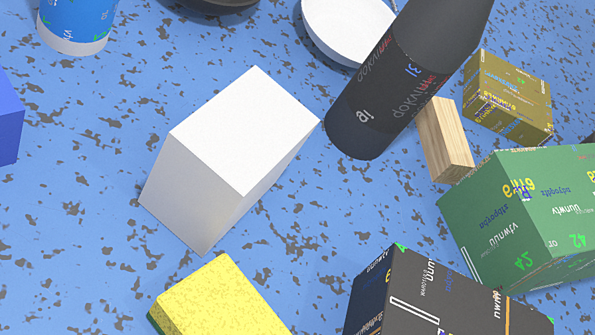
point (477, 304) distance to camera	44.7 cm
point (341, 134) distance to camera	55.0 cm
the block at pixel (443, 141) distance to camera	57.8 cm
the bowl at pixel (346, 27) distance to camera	65.2 cm
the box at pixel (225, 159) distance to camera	39.8 cm
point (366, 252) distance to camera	51.2 cm
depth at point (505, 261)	51.3 cm
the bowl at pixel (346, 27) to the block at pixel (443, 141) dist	15.7 cm
